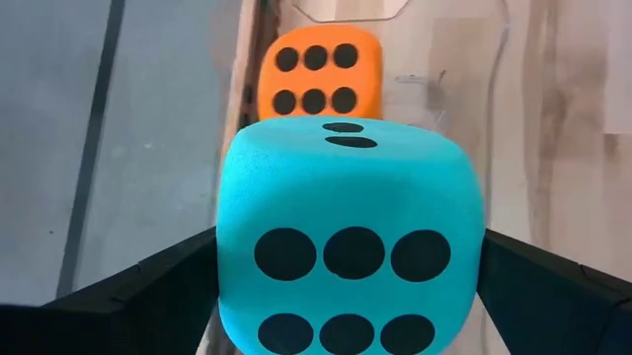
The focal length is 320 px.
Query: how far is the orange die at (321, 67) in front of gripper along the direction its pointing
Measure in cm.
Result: roughly 11.6 cm
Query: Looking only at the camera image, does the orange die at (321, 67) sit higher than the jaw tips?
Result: yes
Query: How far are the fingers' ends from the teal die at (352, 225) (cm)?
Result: roughly 2.7 cm
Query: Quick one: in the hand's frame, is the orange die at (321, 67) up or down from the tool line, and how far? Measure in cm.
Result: up: 5.4 cm
